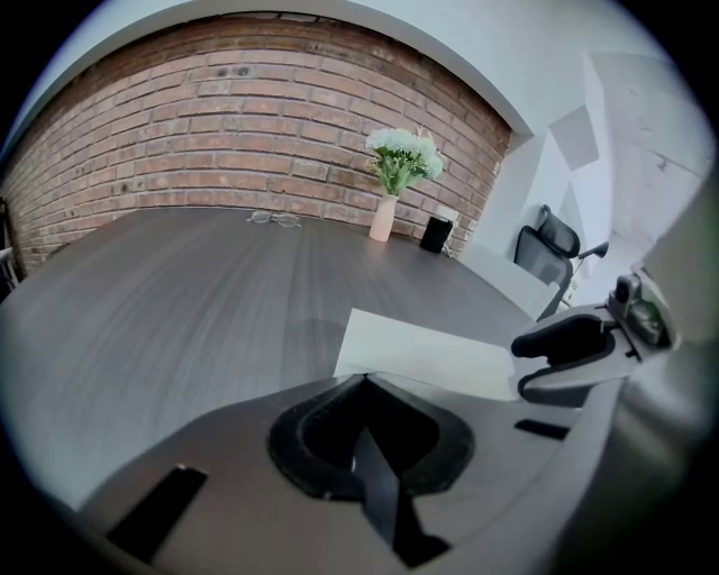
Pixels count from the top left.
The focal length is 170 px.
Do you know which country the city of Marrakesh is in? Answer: Marrakesh is in Morocco.
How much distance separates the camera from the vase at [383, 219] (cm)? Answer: 44.6 centimeters
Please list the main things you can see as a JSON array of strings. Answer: ["brick wall", "table", "vase", "flowers", "glasses", "small black object", "sheet of paper", "office chair", "gripper"]
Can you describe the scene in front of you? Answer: I'm looking across a dark wood-grain table set against a red brick wall. Flowers in a pale pink vase, a pair of glasses and a small black object stand or lie near the wall, and a pale sheet of paper lies closer to my gripper. An office chair is visible off to the right.
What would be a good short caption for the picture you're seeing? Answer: A gripper reaches over a dark table with a sheet of paper, and a vase of flowers stands by a brick wall.
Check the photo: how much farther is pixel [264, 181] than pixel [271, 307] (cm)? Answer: 26.6 centimeters
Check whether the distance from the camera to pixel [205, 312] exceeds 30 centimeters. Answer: No
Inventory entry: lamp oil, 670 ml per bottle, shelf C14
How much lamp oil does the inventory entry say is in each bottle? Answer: Each bottle holds 670 ml of lamp oil.
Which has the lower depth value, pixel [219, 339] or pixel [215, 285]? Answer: Pixel [219, 339]
